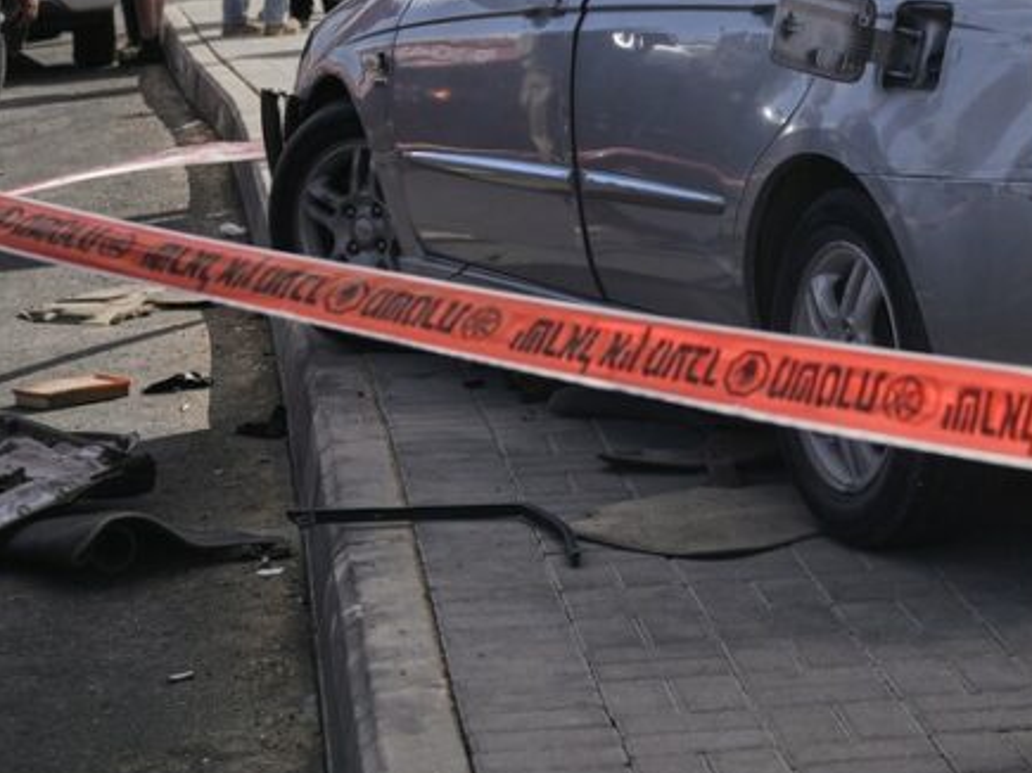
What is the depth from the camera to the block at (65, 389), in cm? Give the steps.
Edges: (12, 398), (133, 383)
Physical span parallel to the image plane: about 31.6 cm
Span in pixels = sqrt((133 - 12)^2 + (398 - 383)^2) = 122 px
Focal length: about 3630 px
Depth = focal length * physical span / span in pixels = 3630 * 31.6 / 122 = 940.2 cm
